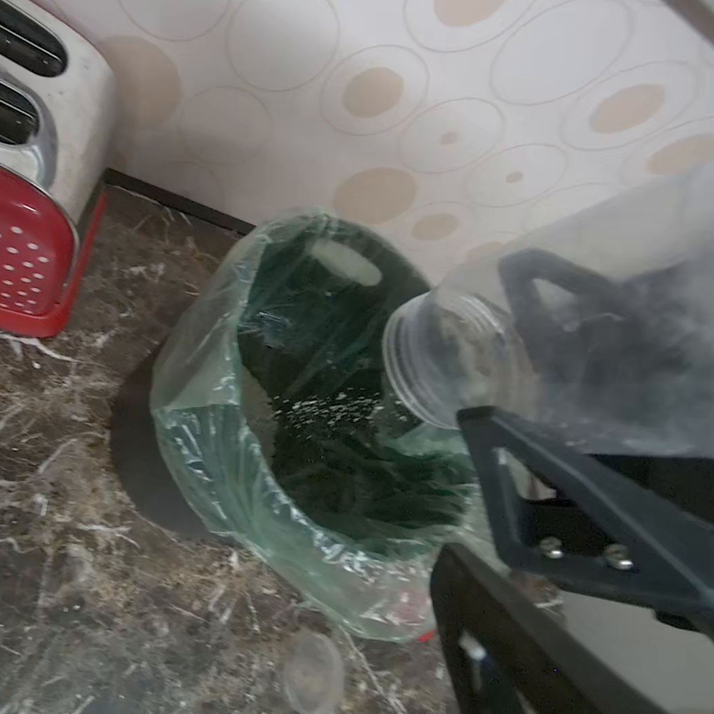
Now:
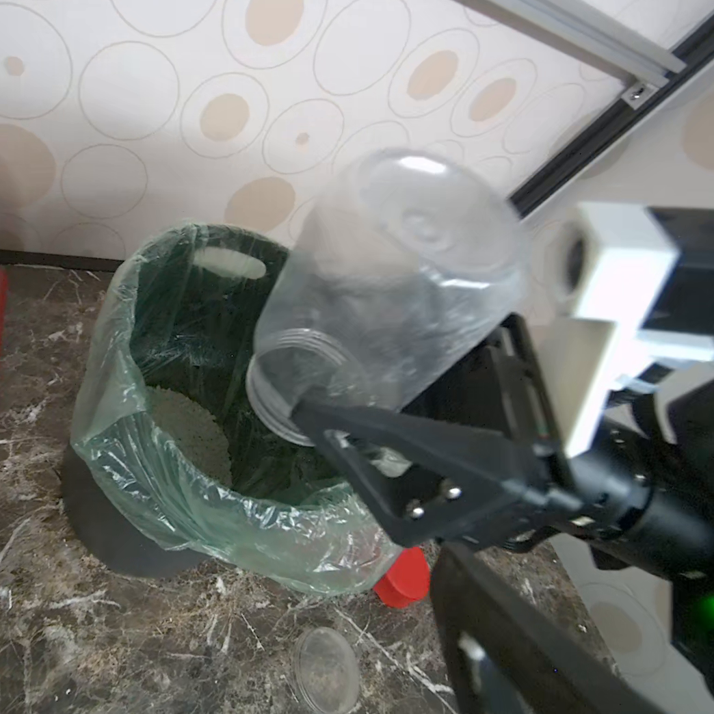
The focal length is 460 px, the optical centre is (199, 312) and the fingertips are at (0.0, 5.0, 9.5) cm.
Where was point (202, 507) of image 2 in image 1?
[266, 516]
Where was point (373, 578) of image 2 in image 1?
[410, 637]
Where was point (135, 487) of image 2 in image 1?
[199, 466]
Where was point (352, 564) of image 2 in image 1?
[399, 621]
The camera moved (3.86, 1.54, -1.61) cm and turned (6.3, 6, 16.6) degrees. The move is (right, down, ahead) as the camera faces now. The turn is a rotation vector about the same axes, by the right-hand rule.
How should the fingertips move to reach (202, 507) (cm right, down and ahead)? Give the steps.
In image 1: (266, 516)
Lens distortion: small
Corrected for the turn = (266, 516) rotated by (-6.3, -6, -16.6) degrees = (285, 553)
Disparity in x = 285 − 202 = 83 px
Pixels from centre = 285 − 199 = 86 px
Depth = (focal length × move right − pixels from centre × move ahead) ÷ disparity = (460 × 3.86 − 86 × (-1.61)) ÷ 83 = (1775.6 − (-138.46)) ÷ 83 = 1914.06 ÷ 83 = 23.1 cm
Right of the camera ≈ 0.1 cm
Down from the camera ≈ 9.2 cm
From the fingertips = (right, down, depth) − fingertips = (0.1, 9.2, 23.1) − (0.0, 5.0, 9.5) = (0.1, 4.2, 13.6) cm
Between the fingers? no
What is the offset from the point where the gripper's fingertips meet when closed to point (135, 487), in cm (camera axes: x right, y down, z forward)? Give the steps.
In image 1: (199, 466)
Lens distortion: small
Corrected for the turn = (199, 466) rotated by (-6.3, -6, -16.6) degrees = (204, 524)
Disparity in x = 204 − 135 = 69 px
Pixels from centre = 204 − 199 = 5 px
Depth = (focal length × move right − pixels from centre × move ahead) ÷ disparity = (460 × 3.86 − 5 × (-1.61)) ÷ 69 = (1775.6 − (-8.05)) ÷ 69 = 1783.65 ÷ 69 = 25.9 cm
Right of the camera ≈ -3.7 cm
Down from the camera ≈ 9.3 cm
From the fingertips = (right, down, depth) − fingertips = (-3.7, 9.3, 25.9) − (0.0, 5.0, 9.5) = (-3.7, 4.3, 16.4) cm
Between the fingers? no
